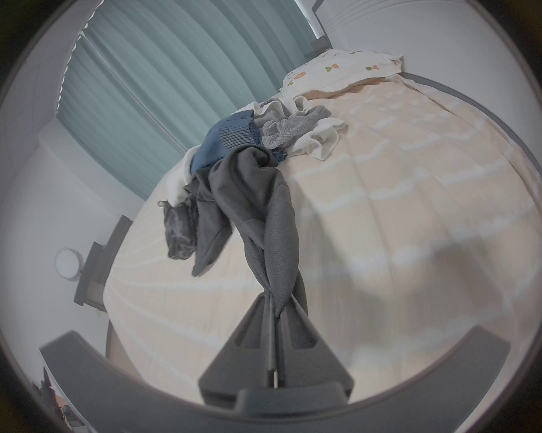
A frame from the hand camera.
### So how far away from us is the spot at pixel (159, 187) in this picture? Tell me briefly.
From where the picture was taken, the spot at pixel (159, 187) is about 45.6 in away.

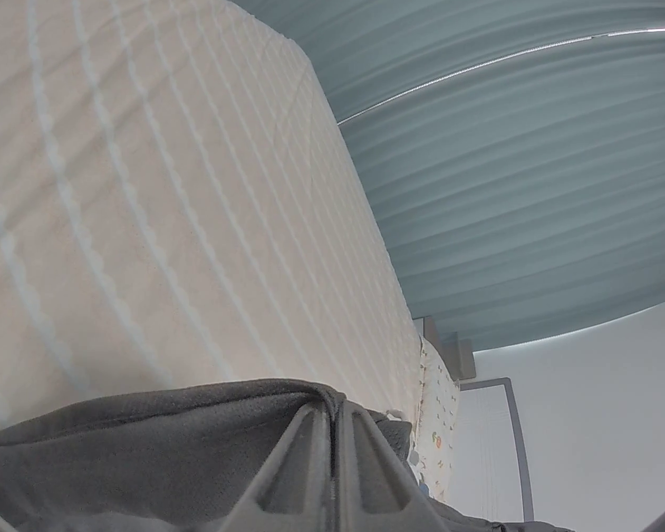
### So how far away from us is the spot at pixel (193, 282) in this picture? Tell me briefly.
From where the picture was taken, the spot at pixel (193, 282) is about 13.2 in away.

